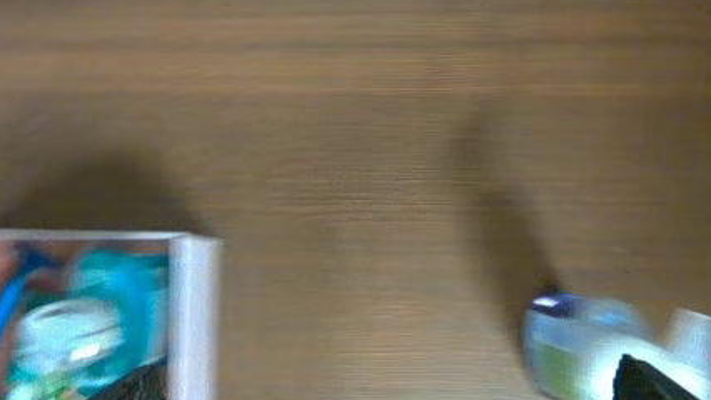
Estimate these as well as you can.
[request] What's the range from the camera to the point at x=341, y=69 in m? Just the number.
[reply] 0.438
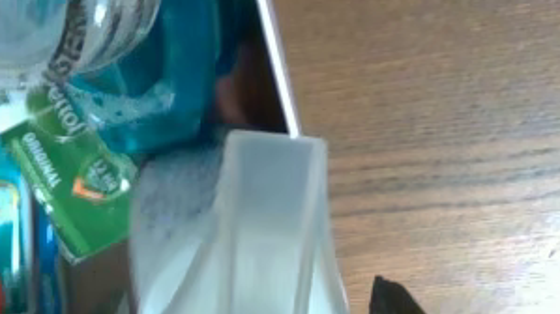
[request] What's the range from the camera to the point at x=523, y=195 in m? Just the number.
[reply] 0.274
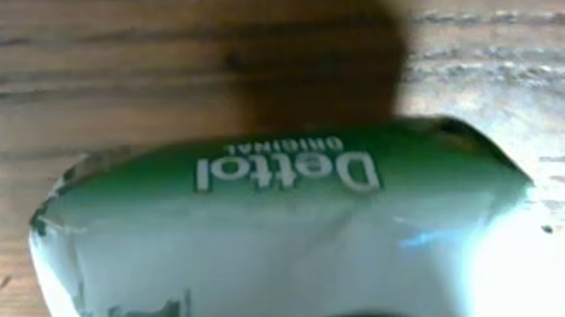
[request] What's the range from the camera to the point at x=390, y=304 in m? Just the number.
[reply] 0.062
